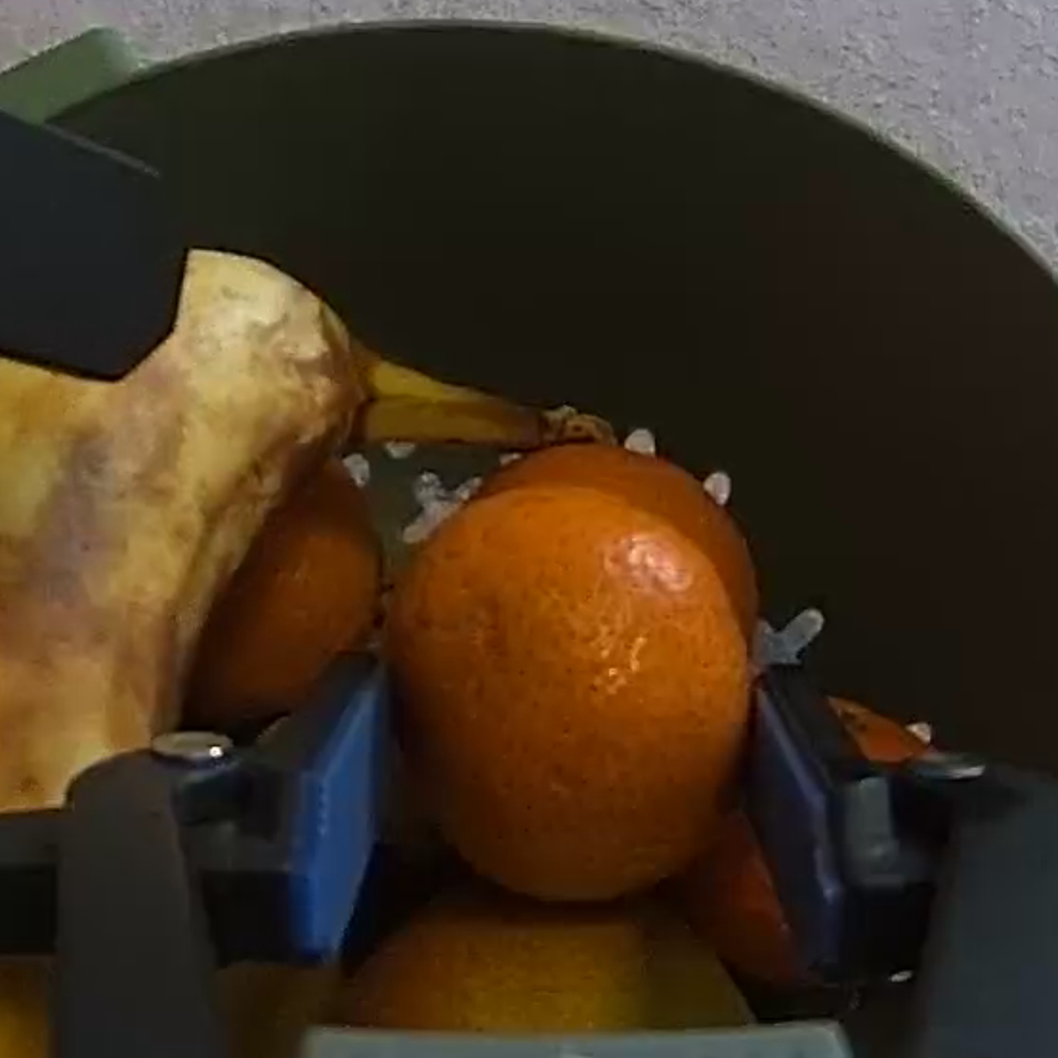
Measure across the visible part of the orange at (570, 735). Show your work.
Real size ≈ 4.1 cm
Edges: (570, 486), (570, 904)
Apparent size = 904 − 486 = 418 px
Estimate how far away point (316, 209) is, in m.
0.214
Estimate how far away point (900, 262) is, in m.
0.183
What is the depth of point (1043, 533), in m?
0.170
